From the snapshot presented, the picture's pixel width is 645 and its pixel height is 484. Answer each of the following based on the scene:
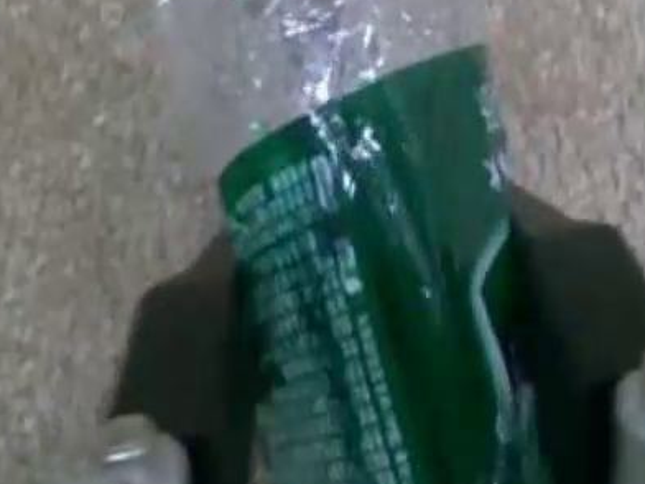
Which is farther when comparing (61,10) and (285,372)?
(61,10)

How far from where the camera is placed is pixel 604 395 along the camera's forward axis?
0.087 meters

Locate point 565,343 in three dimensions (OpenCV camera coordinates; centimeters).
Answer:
(2.8, 0.8, 9.3)

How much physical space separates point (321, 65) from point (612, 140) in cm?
9.7

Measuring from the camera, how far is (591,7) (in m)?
0.179

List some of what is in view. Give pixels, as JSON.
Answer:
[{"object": "clear green-labelled bottle", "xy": [371, 260]}]

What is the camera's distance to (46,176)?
155mm

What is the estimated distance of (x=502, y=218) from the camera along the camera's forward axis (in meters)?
0.111

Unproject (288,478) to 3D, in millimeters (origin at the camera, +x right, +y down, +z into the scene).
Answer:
(-5, 24, 114)

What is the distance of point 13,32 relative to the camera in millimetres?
156

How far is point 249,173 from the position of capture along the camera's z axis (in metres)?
0.110

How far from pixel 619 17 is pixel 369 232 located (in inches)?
4.13

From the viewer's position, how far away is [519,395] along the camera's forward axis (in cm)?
10.9

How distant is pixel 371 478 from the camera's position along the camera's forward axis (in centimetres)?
10.7

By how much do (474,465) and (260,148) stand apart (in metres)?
0.041

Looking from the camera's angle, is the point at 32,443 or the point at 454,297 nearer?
the point at 454,297

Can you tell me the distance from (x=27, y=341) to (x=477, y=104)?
0.091 m

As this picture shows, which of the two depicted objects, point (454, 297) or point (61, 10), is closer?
point (454, 297)
